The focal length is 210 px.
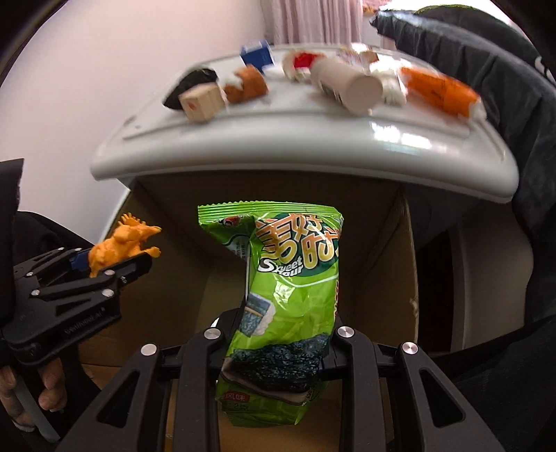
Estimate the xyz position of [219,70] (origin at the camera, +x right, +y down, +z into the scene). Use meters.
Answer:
(-0.131, -0.366, 0.335)

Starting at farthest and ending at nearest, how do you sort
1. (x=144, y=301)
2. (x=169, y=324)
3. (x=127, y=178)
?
1. (x=169, y=324)
2. (x=144, y=301)
3. (x=127, y=178)

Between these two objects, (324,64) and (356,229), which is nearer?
(324,64)

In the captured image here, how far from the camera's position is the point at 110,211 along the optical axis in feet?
1.798

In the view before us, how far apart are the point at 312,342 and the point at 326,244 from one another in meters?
0.037

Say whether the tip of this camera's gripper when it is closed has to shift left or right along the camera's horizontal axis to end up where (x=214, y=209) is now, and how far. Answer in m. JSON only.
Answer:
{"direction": "left", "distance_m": 0.034}

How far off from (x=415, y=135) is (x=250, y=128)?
0.521ft

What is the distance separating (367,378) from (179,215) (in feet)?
1.181

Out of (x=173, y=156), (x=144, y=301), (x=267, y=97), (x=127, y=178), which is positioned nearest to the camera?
(x=173, y=156)

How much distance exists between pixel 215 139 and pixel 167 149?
59 mm

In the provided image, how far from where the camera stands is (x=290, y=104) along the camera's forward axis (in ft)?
0.657

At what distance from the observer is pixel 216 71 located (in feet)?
1.089

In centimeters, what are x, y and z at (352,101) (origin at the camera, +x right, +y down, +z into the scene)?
(6.7, -12.9, 15.9)

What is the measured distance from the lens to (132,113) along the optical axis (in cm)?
29.9

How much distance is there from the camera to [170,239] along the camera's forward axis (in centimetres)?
35.7

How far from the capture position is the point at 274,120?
0.618ft

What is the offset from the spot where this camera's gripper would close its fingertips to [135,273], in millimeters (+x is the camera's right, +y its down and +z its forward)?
(-109, -12, 2)

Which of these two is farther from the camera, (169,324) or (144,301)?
(169,324)

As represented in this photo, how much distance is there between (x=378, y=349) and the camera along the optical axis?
70mm

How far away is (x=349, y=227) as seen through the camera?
0.889 feet

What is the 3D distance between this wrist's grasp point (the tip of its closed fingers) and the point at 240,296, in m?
0.353

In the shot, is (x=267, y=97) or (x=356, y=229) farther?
(x=356, y=229)

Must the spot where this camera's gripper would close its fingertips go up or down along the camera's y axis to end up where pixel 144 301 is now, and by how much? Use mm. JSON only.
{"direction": "down", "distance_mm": 64}

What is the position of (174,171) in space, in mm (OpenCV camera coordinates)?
(-113, -75, 201)

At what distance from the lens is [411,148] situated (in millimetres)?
143

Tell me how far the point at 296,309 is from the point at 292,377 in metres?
0.024

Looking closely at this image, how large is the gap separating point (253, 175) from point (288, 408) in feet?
0.670
